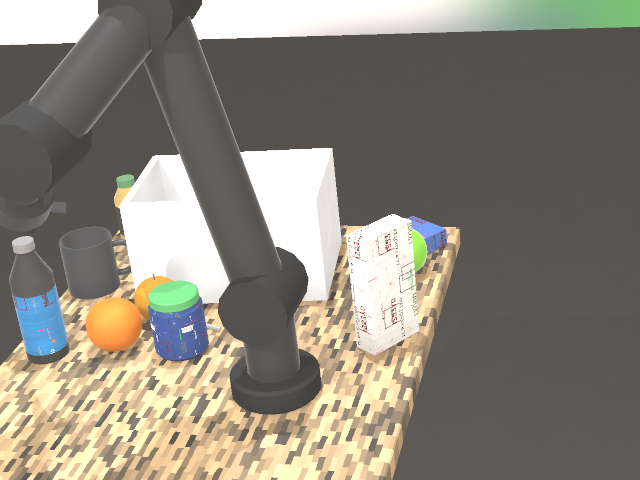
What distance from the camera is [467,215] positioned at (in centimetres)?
419.2

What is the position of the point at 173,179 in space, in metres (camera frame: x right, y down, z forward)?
(-0.243, -0.100, 1.936)

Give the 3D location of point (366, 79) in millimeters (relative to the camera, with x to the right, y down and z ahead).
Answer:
(227, -782, 5693)

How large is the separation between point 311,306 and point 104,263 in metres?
0.34

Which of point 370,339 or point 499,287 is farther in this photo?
point 499,287

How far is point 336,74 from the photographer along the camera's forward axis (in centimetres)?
581.0

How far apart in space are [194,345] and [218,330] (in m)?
0.08

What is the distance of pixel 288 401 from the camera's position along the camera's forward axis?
4.958 feet

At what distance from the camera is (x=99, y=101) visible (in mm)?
1302

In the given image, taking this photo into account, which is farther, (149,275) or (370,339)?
(149,275)

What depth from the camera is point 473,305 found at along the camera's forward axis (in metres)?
3.61

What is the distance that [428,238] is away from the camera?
1.88 metres

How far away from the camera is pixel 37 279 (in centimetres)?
164.2

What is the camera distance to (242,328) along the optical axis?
4.853 feet

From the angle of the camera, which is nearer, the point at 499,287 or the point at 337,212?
the point at 337,212

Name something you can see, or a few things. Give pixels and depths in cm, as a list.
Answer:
- bottle [37, 305]: 165.4 cm
- mug [91, 262]: 183.8 cm

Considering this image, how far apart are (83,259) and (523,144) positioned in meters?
3.17

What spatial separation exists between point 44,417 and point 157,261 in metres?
0.33
